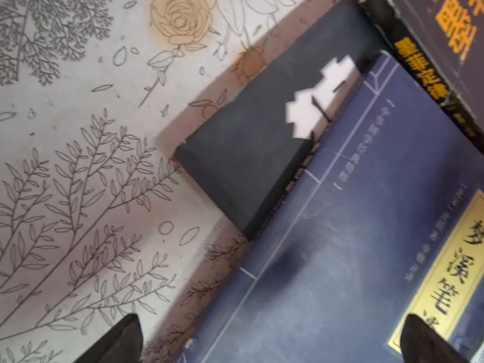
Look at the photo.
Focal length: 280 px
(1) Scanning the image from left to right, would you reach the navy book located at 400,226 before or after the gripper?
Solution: after
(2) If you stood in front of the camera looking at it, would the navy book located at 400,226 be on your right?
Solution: no
